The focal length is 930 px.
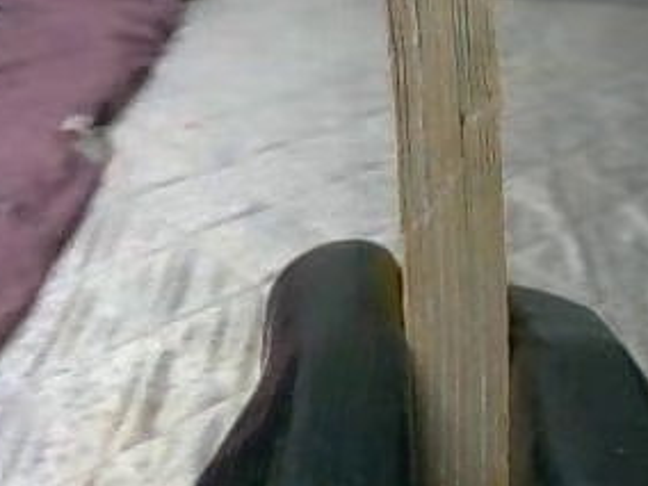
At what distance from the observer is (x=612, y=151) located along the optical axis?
0.962 metres

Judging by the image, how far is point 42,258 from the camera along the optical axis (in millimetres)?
768

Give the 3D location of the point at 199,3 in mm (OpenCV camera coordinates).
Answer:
(-173, -336, 1321)

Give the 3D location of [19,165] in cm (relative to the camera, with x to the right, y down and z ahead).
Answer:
(-27.4, -7.0, 85.8)

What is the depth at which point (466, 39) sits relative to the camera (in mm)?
77

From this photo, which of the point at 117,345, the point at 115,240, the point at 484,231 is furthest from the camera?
the point at 115,240

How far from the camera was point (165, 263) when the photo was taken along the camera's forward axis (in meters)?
0.777

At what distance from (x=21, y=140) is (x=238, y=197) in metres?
0.216

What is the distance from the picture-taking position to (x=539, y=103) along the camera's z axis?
106.5 centimetres

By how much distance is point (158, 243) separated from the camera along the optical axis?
0.804m

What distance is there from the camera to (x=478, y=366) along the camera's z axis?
0.073 m

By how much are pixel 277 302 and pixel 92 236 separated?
0.748 m

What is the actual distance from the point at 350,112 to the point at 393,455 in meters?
0.978

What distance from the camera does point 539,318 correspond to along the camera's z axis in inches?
3.11

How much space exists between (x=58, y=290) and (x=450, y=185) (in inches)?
27.77

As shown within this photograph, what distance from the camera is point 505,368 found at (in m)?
0.074

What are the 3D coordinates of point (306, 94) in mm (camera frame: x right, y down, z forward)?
(-19, -169, 1067)

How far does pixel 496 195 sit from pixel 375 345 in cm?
1.6

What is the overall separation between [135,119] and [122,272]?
0.285 m

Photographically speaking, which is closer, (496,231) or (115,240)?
(496,231)

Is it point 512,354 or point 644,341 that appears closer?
point 512,354

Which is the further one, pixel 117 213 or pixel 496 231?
pixel 117 213

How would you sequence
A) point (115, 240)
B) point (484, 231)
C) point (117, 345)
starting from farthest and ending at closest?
point (115, 240), point (117, 345), point (484, 231)
